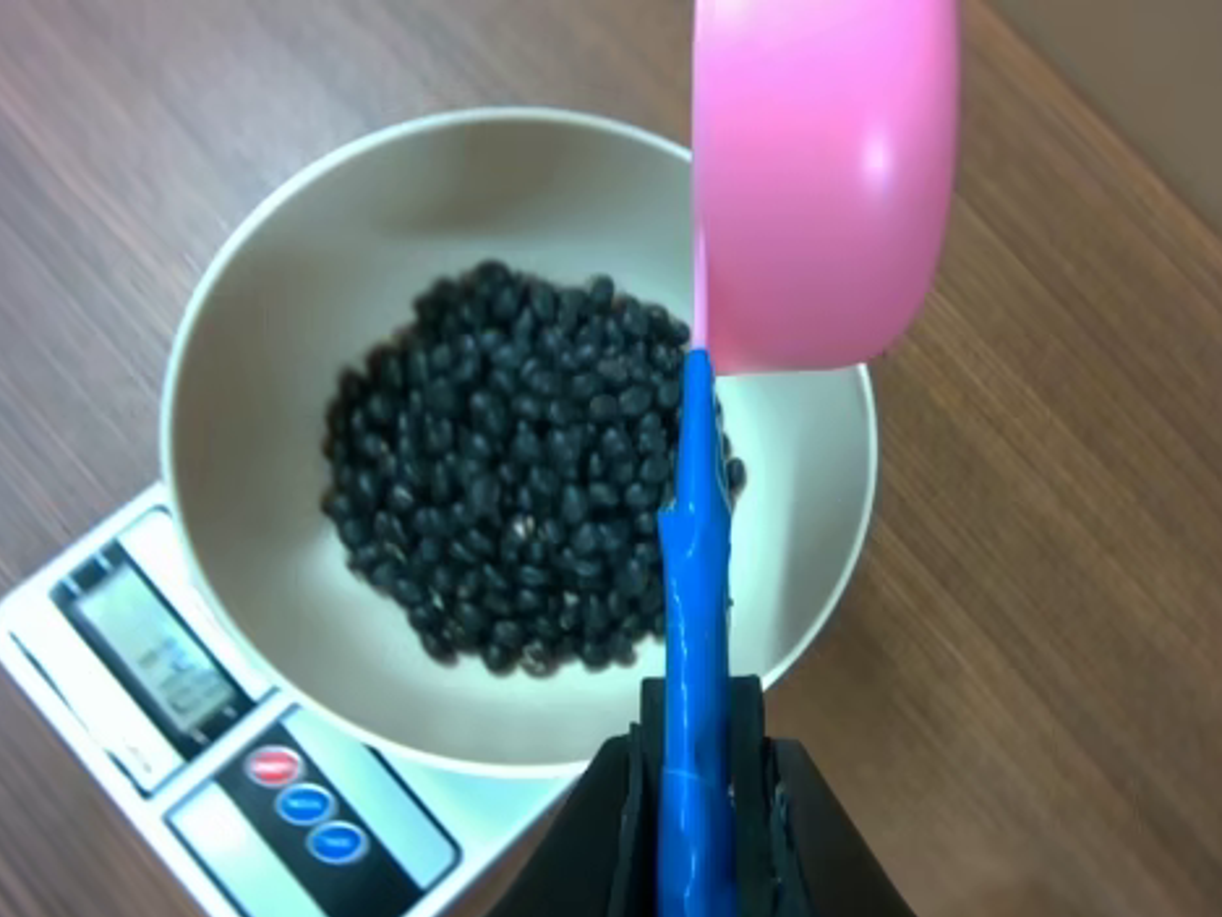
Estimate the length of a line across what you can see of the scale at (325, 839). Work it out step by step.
Physical size ≈ 15.8 cm
Opposite edges: (18, 586), (454, 897)
Size in the image = √((454 − 18)² + (897 − 586)²) = 536 px
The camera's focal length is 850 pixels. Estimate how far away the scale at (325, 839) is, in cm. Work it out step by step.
Distance = focal length × physical size / size in the image = 850 × 15.8 / 536 = 25.1 cm
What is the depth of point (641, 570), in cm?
24.4
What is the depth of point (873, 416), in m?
0.218
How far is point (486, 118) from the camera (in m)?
0.224
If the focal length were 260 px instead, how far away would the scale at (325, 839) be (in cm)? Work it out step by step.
Distance = focal length × physical size / size in the image = 260 × 15.8 / 536 = 7.7 cm
